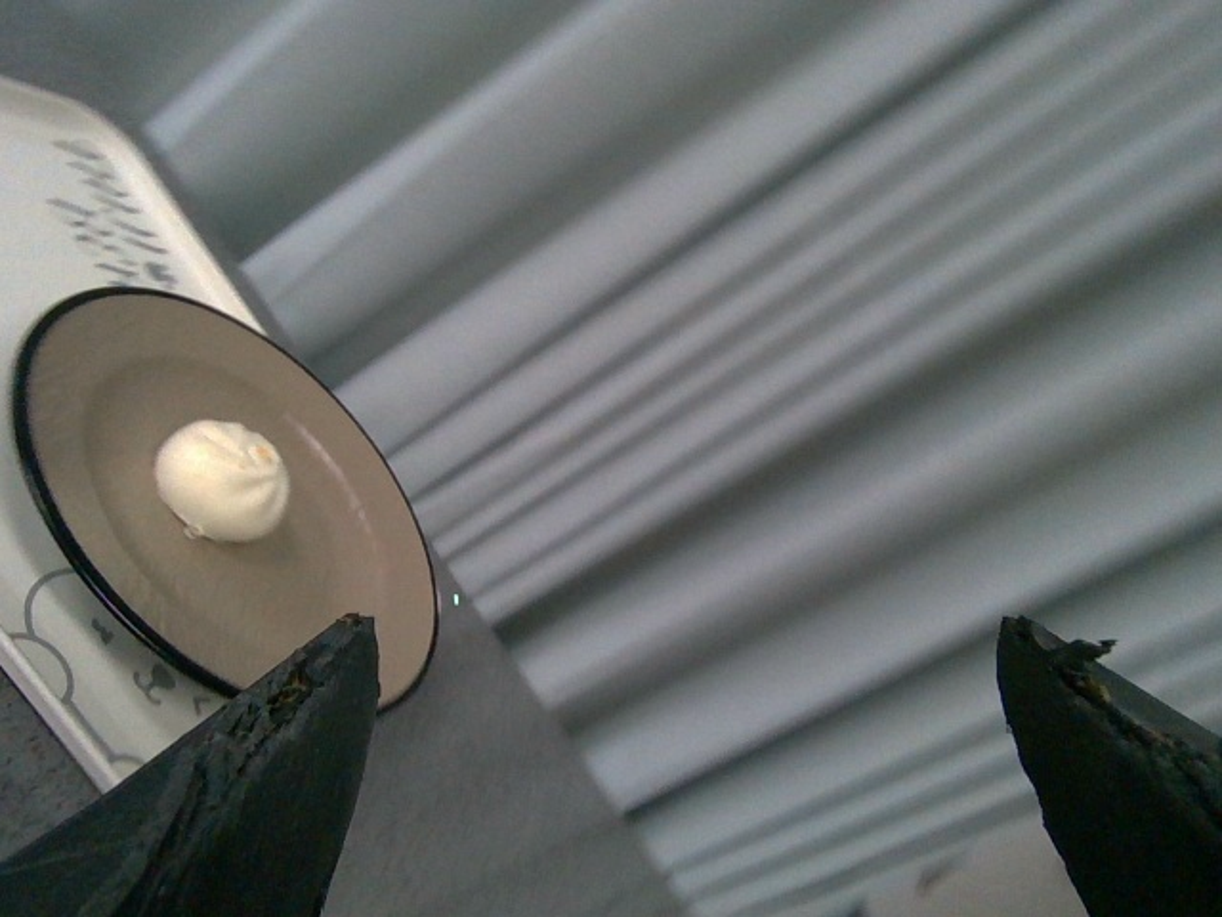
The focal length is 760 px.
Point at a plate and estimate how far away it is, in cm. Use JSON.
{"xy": [115, 383], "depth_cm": 31.6}
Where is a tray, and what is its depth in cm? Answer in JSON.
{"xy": [60, 211], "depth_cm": 41.7}
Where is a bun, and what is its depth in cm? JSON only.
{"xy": [220, 480], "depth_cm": 31.7}
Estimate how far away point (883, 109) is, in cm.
45.8
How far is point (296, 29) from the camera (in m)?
0.491
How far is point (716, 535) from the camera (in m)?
0.553
